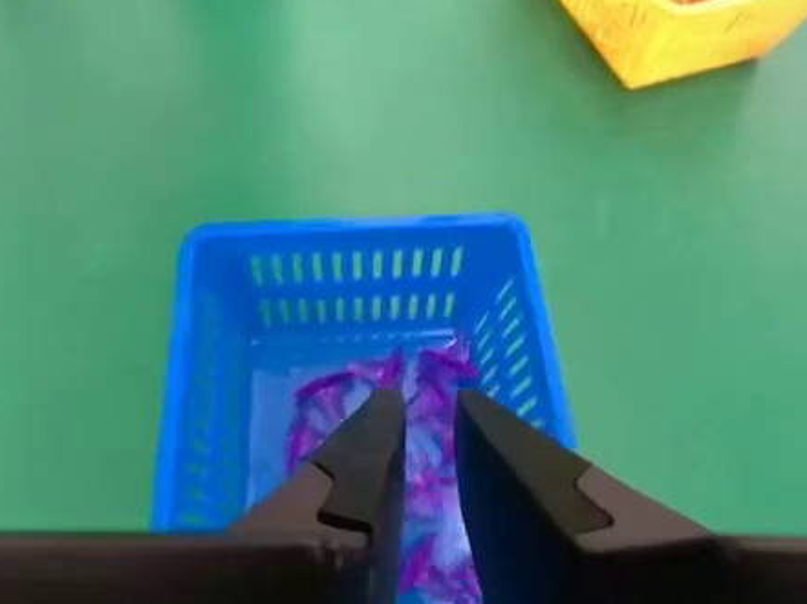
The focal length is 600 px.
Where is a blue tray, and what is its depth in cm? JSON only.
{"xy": [310, 293], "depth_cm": 21.7}
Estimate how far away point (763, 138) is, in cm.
29.9
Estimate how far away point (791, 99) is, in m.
0.312
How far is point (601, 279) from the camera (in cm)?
25.7
